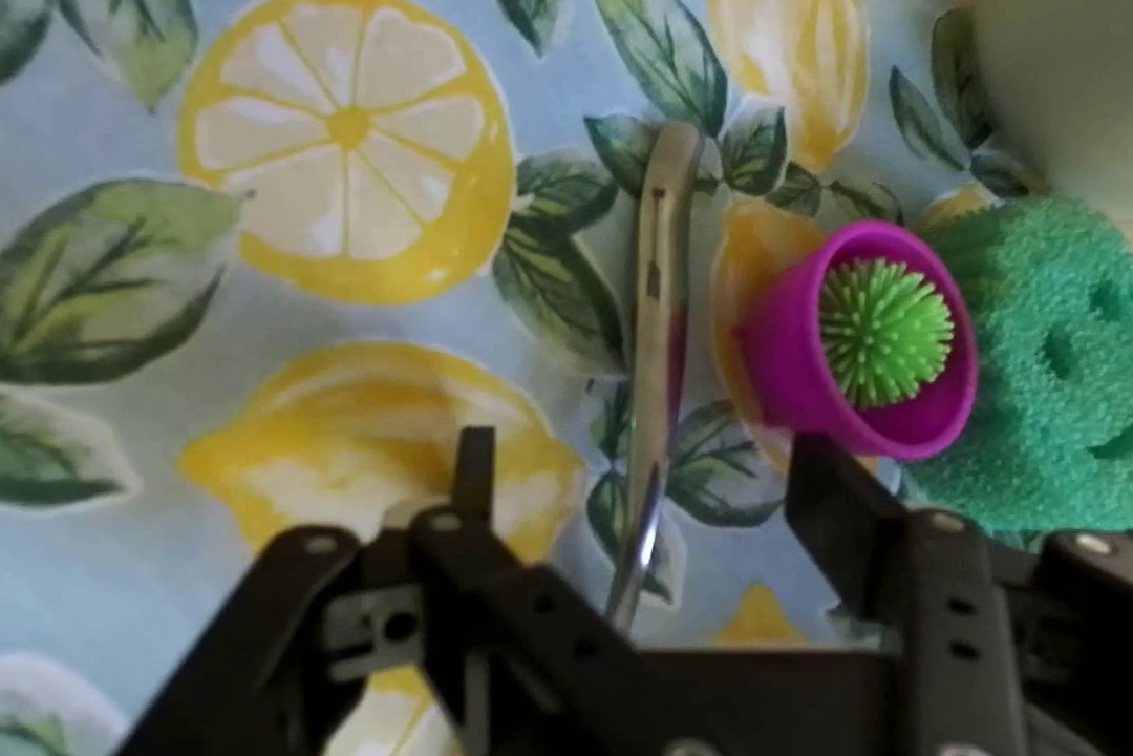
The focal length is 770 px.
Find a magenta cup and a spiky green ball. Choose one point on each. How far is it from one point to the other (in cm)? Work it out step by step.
Magenta cup: pixel (784, 358), depth ~ 18.9 cm
Spiky green ball: pixel (886, 335), depth ~ 19.0 cm
Gap in the image plane ~ 2.6 cm
Depth gap = 19.0 - 18.9 = 0.1 cm
Distance = sqrt(gap in the image plane**2 + depth gap**2) = sqrt(2.6**2 + 0.1**2) = 2.6 cm
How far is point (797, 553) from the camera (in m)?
0.207
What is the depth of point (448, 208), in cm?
17.8
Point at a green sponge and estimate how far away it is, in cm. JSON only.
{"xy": [1041, 369], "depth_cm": 20.0}
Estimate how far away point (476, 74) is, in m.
0.187
